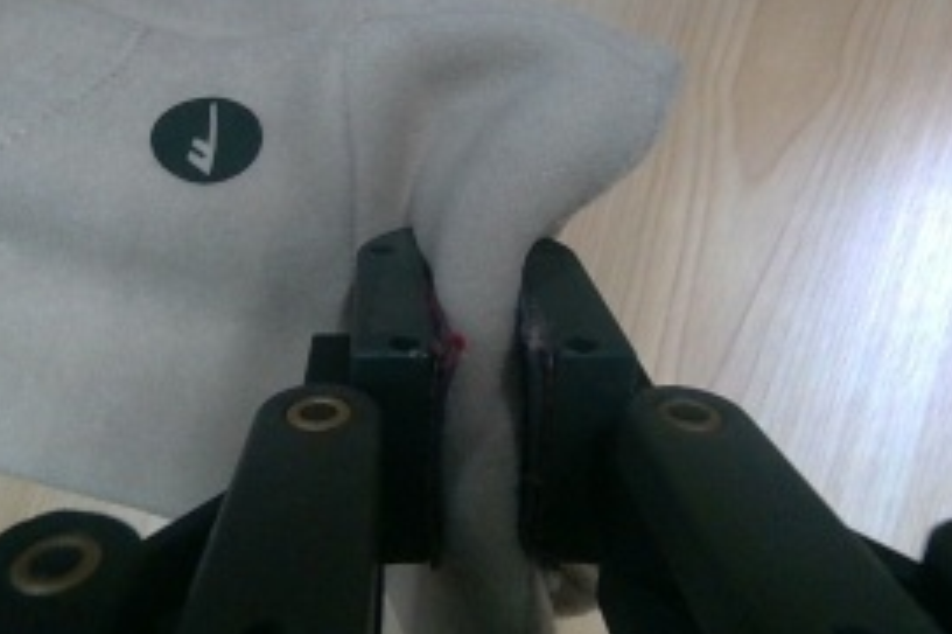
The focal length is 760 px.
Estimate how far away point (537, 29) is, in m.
0.119
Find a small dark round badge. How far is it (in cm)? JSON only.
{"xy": [204, 134], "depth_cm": 11.9}
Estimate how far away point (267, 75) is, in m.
0.125
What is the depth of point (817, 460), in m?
0.168
